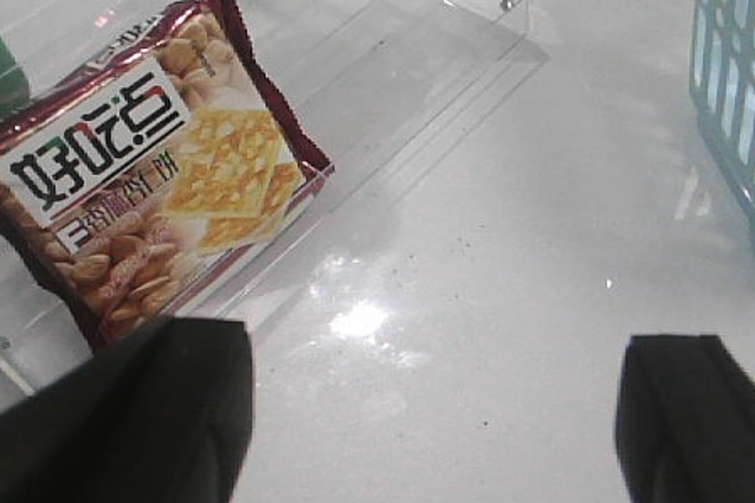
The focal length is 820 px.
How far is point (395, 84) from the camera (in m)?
0.515
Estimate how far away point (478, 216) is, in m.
0.444
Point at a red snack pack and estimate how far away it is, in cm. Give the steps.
Location: (165, 162)
Opposite edges: (24, 259), (273, 86)
Apparent span = √((273 − 24)² + (259 − 86)²) = 303 px
Actual span ≈ 13.7 cm
Depth = focal length × actual span ÷ apparent span = 820 × 13.7 ÷ 303 = 37.1 cm
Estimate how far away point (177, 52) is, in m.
0.368
